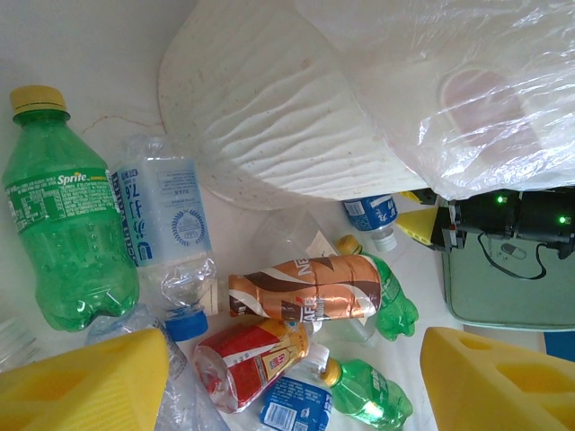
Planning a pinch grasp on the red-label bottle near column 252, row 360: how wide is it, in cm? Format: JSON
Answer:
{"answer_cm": 5.8}
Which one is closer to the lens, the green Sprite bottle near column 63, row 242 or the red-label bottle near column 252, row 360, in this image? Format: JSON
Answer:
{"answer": "green Sprite bottle"}
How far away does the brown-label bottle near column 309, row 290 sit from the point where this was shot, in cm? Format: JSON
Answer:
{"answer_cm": 30.6}
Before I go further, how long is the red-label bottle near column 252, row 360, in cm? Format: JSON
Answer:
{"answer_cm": 10.3}
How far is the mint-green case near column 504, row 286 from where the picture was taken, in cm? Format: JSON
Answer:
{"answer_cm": 60.6}
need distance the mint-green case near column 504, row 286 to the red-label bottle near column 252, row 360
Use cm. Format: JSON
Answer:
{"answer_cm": 51.2}
